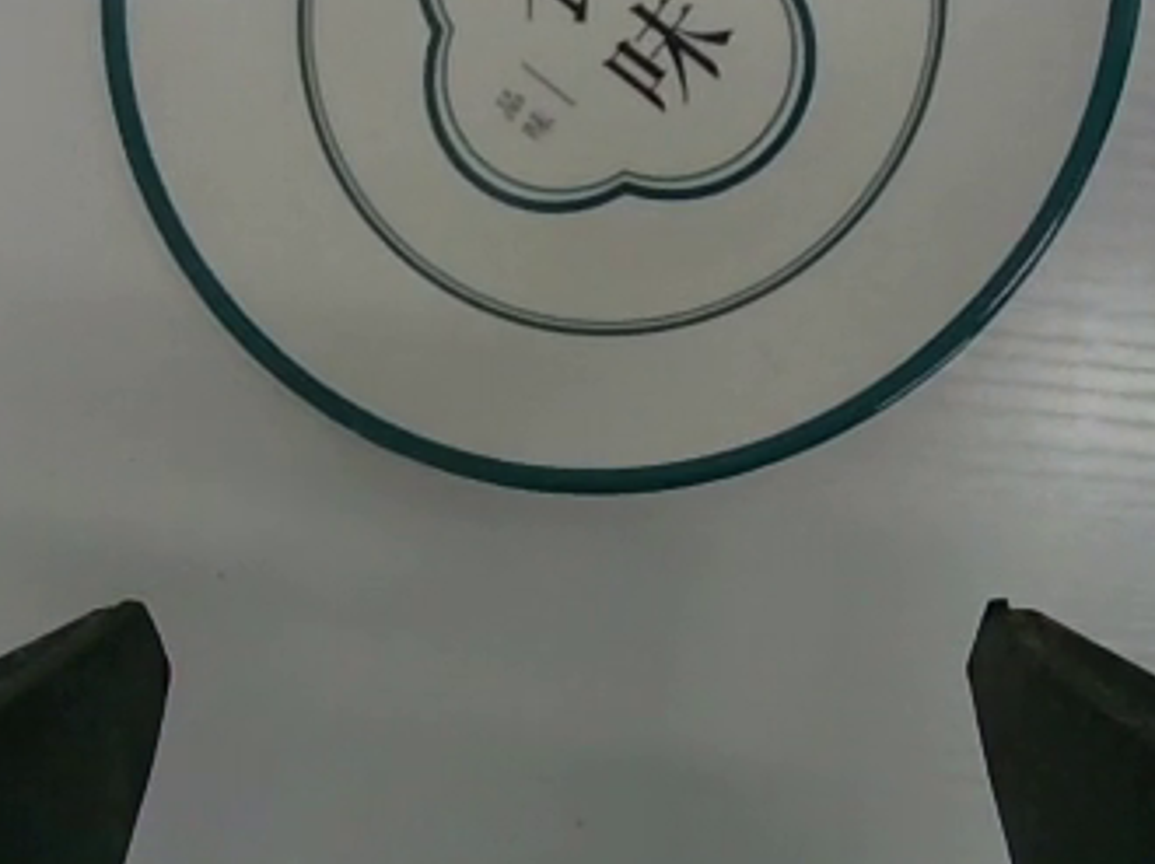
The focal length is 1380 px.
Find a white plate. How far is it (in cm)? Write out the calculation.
Position in the image: (621, 19)
Edge pixels: (110, 59), (1125, 59)
Apparent size = 1125 - 110 = 1015 px
Real size ≈ 18.3 cm
Depth = focal length · real size / apparent size = 1380 · 18.3 / 1015 = 24.9 cm
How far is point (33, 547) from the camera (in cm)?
26.8
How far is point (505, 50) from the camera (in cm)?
25.0
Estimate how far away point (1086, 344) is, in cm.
23.7
